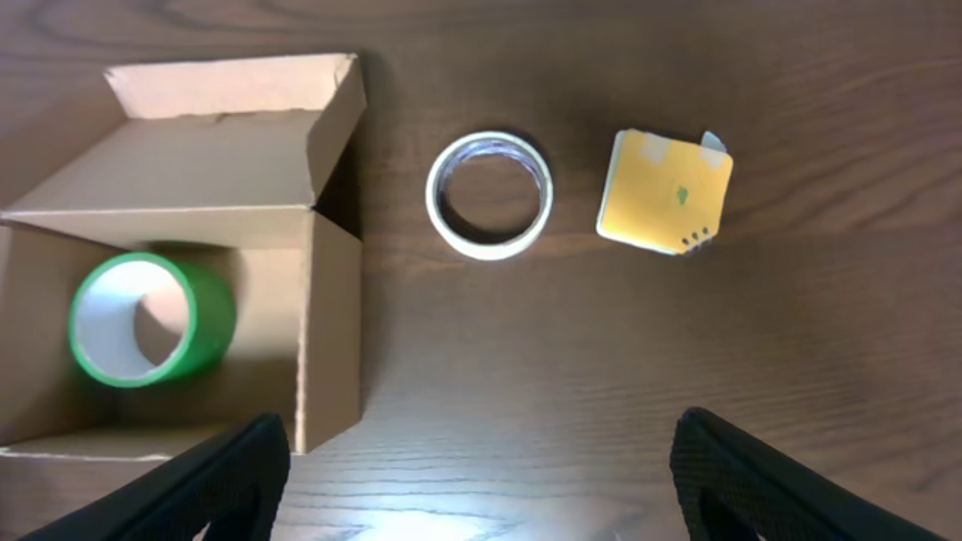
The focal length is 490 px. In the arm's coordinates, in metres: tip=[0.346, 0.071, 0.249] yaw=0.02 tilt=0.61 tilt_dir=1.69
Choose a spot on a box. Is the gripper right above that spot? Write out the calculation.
Box: at (175, 163)
Going straight down, the gripper lands at: (502, 380)
Error right in the picture ≈ -0.217 m
Error up in the picture ≈ 0.141 m
Picture right, in the arm's axes = (cos(yaw), sin(yaw)) = (cos(0.02), sin(0.02)) = (1.000, 0.020)
Picture up, in the arm's axes = (-sin(yaw), cos(yaw)) = (-0.020, 1.000)
Move = error right * picture right + error up * picture up = -0.217 * (1.000, 0.020) + 0.141 * (-0.020, 1.000) = (-0.220, 0.137) m
Target = tip + move = (0.346, 0.071) + (-0.220, 0.137) = (0.126, 0.208) m
Length of the move = sqrt((-0.220)^2 + 0.137^2) = 0.259 m
Lined up (within 0.02 m)? 0.259 >= 0.02, so no
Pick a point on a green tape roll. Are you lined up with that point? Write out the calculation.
Green tape roll: at (136, 272)
Going straight down, the gripper lands at: (502, 380)
Error right in the picture ≈ -0.257 m
Error up in the picture ≈ 0.071 m
Picture right, in the arm's axes = (cos(yaw), sin(yaw)) = (cos(0.02), sin(0.02)) = (1.000, 0.020)
Picture up, in the arm's axes = (-sin(yaw), cos(yaw)) = (-0.020, 1.000)
Move = error right * picture right + error up * picture up = -0.257 * (1.000, 0.020) + 0.071 * (-0.020, 1.000) = (-0.258, 0.066) m
Target = tip + move = (0.346, 0.071) + (-0.258, 0.066) = (0.088, 0.137) m
Length of the move = sqrt((-0.258)^2 + 0.066^2) = 0.266 m
Lined up (within 0.02 m)? 0.266 >= 0.02, so no
